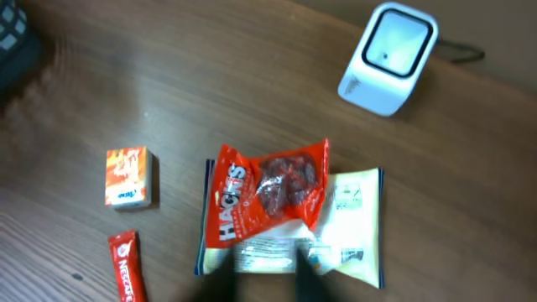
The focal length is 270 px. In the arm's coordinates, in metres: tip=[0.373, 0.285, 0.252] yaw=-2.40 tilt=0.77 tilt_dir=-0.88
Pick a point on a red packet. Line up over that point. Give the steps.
Red packet: pixel (122, 242)
Going straight down, the gripper lands at: (257, 248)
Error right in the image ~ -0.167 m
Error up in the image ~ 0.006 m
Image right, in the arm's axes = (cos(yaw), sin(yaw)) = (cos(-2.40), sin(-2.40)) = (-0.737, -0.675)
Image up, in the arm's axes = (-sin(yaw), cos(yaw)) = (0.675, -0.737)
Move = error right * image right + error up * image up = -0.167 * (-0.737, -0.675) + 0.006 * (0.675, -0.737) = (0.127, 0.108) m
Goal = tip + move = (0.373, 0.285) + (0.127, 0.108) = (0.500, 0.393) m
Distance to move = sqrt(0.127**2 + 0.108**2) = 0.167 m
Lined up already (within 0.02 m)? 0.167 >= 0.02, so no
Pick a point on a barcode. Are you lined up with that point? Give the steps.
Barcode: pixel (349, 252)
Going straight down, the gripper lands at: (257, 248)
Error right in the image ~ 0.101 m
Error up in the image ~ -0.003 m
Image right, in the arm's axes = (cos(yaw), sin(yaw)) = (cos(-2.40), sin(-2.40)) = (-0.737, -0.675)
Image up, in the arm's axes = (-sin(yaw), cos(yaw)) = (0.675, -0.737)
Move = error right * image right + error up * image up = 0.101 * (-0.737, -0.675) + (-0.003) * (0.675, -0.737) = (-0.076, -0.066) m
Goal = tip + move = (0.373, 0.285) + (-0.076, -0.066) = (0.297, 0.219) m
Distance to move = sqrt((-0.076)**2 + (-0.066)**2) = 0.101 m
Lined up (within 0.02 m)? 0.101 >= 0.02, so no
